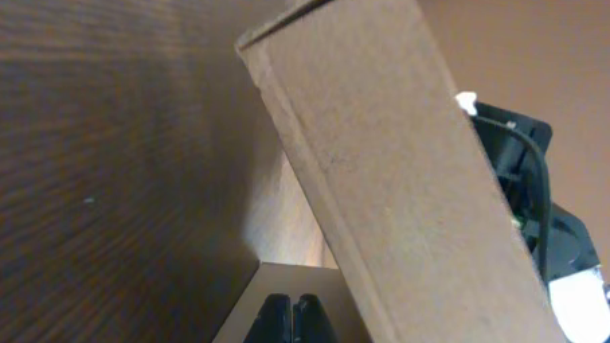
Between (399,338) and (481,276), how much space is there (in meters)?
0.021

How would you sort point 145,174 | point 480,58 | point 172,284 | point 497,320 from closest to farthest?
point 497,320 → point 145,174 → point 172,284 → point 480,58

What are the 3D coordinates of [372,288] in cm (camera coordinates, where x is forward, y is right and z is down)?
(9.1, 1.4, 2.4)

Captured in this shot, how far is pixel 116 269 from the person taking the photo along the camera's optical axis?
121 millimetres

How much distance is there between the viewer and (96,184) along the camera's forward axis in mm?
109

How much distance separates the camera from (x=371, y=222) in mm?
89

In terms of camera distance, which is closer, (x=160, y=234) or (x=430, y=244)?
(x=430, y=244)

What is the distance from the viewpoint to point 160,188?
0.145 metres

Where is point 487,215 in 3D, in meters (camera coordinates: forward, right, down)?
(0.083, 0.034, 0.008)

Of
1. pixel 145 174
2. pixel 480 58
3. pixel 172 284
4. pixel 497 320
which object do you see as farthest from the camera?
pixel 480 58

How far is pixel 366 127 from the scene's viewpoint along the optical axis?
0.087 metres

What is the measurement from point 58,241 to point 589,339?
1.571 feet

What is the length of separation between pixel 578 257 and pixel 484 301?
0.377 meters

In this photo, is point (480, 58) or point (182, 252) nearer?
point (182, 252)

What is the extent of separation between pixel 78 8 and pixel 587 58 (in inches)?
39.41

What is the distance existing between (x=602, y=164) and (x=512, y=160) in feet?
2.252

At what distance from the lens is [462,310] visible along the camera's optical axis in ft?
0.284

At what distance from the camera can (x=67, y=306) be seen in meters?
0.101

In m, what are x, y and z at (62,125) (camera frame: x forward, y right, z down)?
(0.095, -0.054, -0.010)

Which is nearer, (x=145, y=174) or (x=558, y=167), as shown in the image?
(x=145, y=174)

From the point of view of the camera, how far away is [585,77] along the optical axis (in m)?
0.875

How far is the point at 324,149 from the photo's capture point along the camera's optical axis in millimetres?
89

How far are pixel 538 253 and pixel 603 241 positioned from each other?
0.726m
